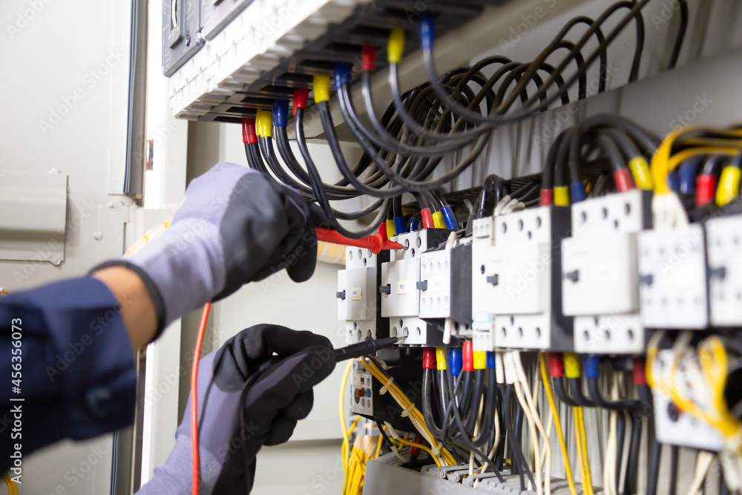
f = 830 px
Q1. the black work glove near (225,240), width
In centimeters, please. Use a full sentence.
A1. Edge to edge, the black work glove near (225,240) spans 9.5 cm.

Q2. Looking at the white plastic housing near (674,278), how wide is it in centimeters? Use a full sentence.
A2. To fit around the white plastic housing near (674,278), the fingers should spread 4.5 cm.

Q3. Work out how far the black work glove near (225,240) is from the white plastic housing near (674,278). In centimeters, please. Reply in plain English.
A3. Straight-line distance, the black work glove near (225,240) to the white plastic housing near (674,278): 34.1 cm.

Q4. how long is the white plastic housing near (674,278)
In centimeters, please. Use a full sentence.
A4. The length of the white plastic housing near (674,278) is about 6.7 cm.

